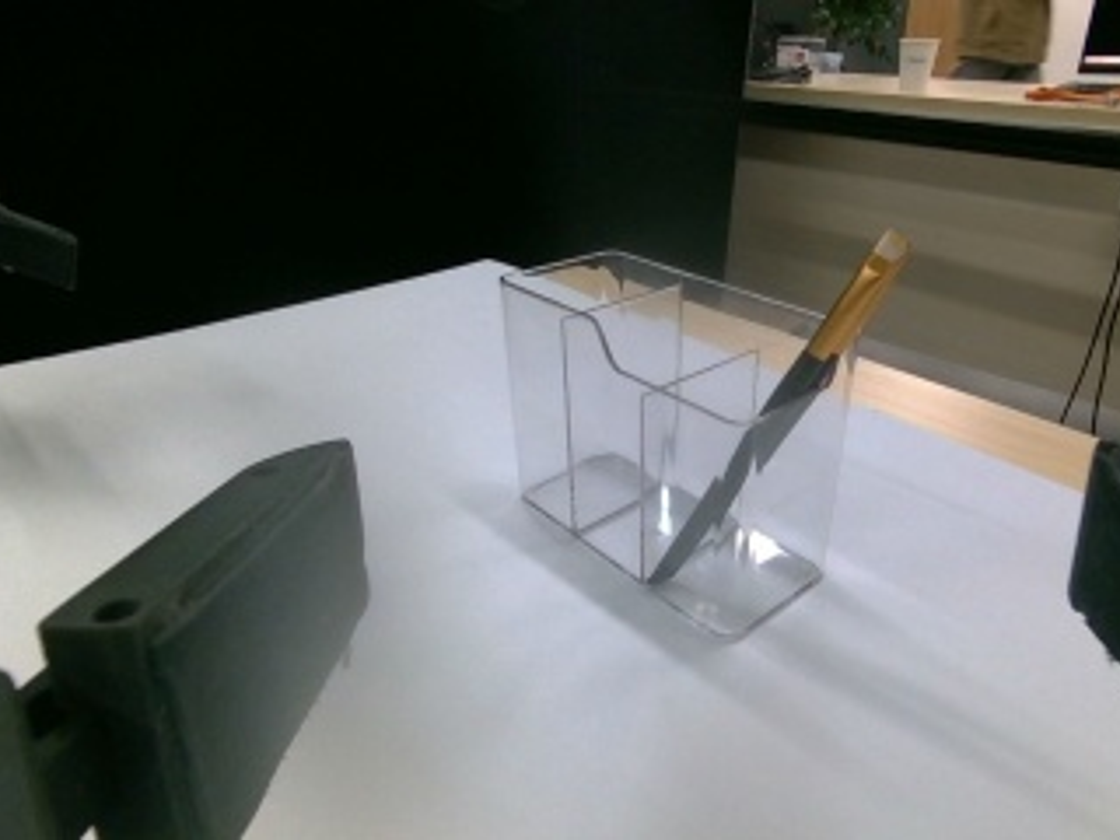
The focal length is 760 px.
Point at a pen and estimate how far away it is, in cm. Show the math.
Location: (806, 376)
Edge pixels: (667, 578), (903, 239)
Apparent span = sqrt((903 - 667)**2 + (578 - 239)**2) = 413 px
Actual span ~ 13.5 cm
Depth = focal length * actual span / apparent span = 760 * 13.5 / 413 = 24.8 cm
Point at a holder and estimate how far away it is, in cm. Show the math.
Location: (652, 351)
Edge pixels: (639, 579), (685, 275)
Apparent span = sqrt((685 - 639)**2 + (579 - 275)**2) = 307 px
Actual span ~ 11.7 cm
Depth = focal length * actual span / apparent span = 760 * 11.7 / 307 = 29.0 cm
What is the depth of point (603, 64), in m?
1.24
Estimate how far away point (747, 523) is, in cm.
23.4
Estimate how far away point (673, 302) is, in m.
0.30
